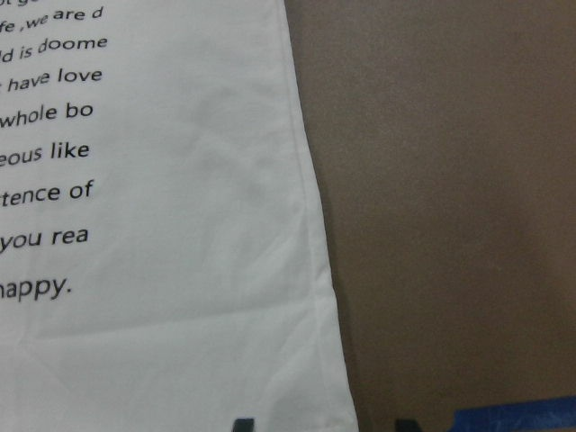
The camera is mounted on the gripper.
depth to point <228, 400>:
158 millimeters
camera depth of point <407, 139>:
196 millimeters
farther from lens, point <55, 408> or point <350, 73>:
point <350, 73>
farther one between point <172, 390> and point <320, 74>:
point <320, 74>
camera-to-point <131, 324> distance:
170 millimeters
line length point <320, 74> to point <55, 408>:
189 millimeters
